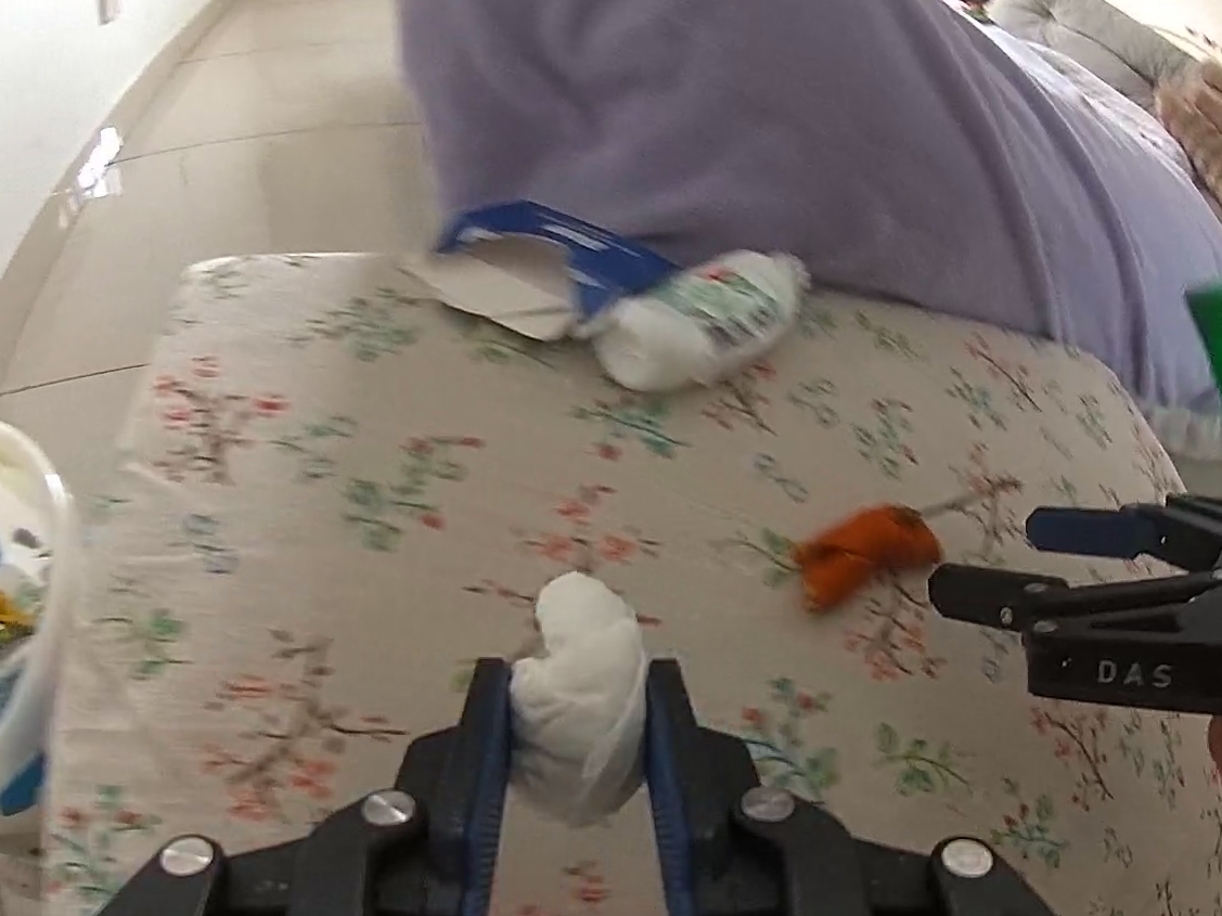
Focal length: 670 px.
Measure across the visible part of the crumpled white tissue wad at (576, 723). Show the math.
Real span ≈ 4.8 cm
Edge pixels: (570, 825), (586, 574)
Apparent span = √((586 - 570)² + (825 - 574)²) = 252 px
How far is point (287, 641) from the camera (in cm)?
17.8
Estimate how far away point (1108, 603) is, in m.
0.138
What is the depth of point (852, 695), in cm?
20.3
